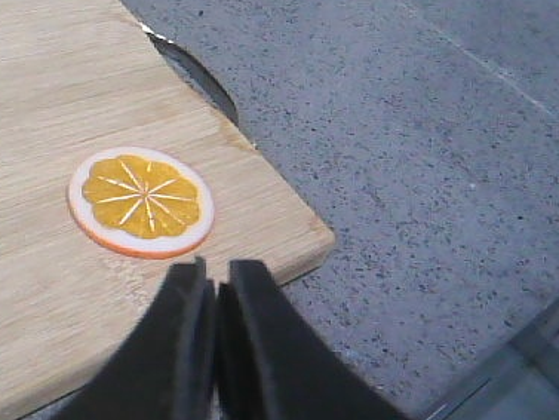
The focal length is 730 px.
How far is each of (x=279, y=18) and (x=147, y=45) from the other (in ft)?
0.382

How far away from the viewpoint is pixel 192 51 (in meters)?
0.398

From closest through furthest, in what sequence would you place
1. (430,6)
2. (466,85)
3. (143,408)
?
(143,408), (466,85), (430,6)

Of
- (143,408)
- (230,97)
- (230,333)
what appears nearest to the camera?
(143,408)

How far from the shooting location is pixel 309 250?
30.4 cm

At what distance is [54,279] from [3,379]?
0.040 m

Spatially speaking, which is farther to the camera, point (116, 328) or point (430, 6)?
point (430, 6)

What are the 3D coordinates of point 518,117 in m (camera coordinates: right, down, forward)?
(0.142, -0.056, 0.449)

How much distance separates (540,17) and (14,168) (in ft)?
1.407

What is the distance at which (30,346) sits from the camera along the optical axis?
0.791ft

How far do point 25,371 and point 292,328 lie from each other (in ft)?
0.539

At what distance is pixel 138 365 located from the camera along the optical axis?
8.7 cm

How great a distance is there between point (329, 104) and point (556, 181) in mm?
130

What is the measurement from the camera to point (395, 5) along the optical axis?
19.98 inches

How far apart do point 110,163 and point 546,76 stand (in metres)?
0.323

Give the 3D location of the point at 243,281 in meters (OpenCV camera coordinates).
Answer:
(-0.006, 0.011, 0.114)

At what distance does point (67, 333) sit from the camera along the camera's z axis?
0.248 meters

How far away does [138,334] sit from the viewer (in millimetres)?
96

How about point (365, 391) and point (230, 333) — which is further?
point (230, 333)

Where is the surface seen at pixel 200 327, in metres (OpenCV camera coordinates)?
(-0.011, 0.017, 0.105)

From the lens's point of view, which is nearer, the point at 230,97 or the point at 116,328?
the point at 116,328

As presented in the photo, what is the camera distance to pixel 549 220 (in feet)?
1.271

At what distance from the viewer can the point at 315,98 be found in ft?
1.314
